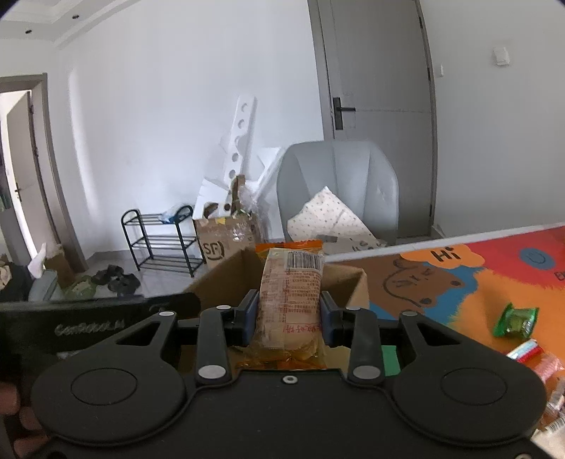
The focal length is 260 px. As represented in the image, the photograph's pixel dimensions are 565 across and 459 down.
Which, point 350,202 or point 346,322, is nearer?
point 346,322

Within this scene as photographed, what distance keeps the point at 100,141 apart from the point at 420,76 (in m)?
2.602

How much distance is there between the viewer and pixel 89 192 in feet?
6.275

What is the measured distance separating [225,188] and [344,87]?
105.4 cm

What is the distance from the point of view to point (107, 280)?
1805mm

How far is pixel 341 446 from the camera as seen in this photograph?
0.035 metres

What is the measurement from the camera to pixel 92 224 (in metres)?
2.035

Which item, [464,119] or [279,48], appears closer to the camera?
[464,119]

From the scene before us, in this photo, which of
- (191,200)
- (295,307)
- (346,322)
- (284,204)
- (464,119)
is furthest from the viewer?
(191,200)

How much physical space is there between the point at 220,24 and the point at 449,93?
164.9 cm

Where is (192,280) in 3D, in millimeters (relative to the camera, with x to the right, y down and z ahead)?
(-692, 336, 1766)

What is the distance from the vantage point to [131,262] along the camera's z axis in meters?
2.052

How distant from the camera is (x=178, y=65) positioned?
1522mm

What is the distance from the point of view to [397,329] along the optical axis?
8.4 centimetres

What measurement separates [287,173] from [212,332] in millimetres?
935

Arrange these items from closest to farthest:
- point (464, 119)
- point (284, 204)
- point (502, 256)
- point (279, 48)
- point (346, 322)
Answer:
point (346, 322), point (502, 256), point (284, 204), point (464, 119), point (279, 48)

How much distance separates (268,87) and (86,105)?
165.6 cm

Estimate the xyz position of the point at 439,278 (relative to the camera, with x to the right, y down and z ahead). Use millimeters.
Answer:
(240, 72, 372)

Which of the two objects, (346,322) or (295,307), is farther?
(295,307)

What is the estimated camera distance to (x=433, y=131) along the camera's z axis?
1655 millimetres

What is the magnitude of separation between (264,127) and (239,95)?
291mm

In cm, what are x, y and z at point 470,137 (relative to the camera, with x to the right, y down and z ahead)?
(108.0, -57.4, 123.7)

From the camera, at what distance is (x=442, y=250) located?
1.463ft
